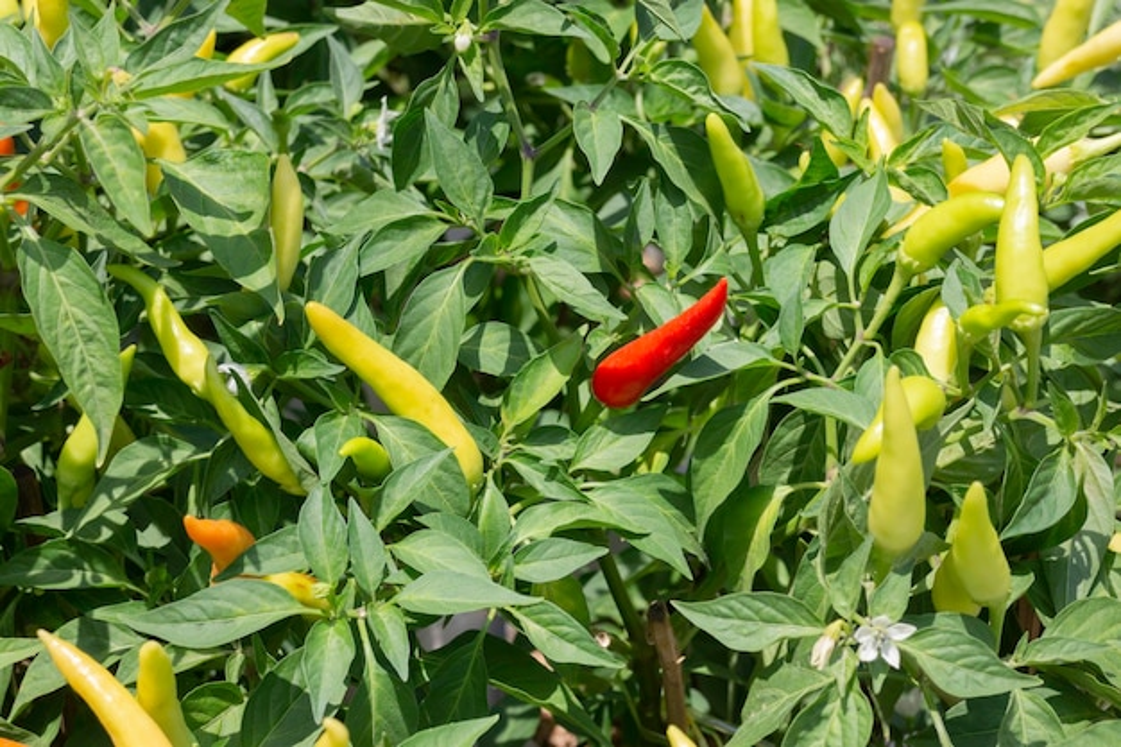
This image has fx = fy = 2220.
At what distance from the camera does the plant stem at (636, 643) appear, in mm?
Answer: Roughly 834 mm
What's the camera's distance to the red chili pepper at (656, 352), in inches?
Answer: Roughly 29.0 in
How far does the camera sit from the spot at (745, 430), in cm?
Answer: Roughly 74.6 cm
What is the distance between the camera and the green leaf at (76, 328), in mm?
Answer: Roughly 700 mm
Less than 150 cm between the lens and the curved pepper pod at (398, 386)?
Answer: Yes
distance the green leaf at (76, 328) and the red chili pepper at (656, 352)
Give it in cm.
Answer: Roughly 18.8 cm
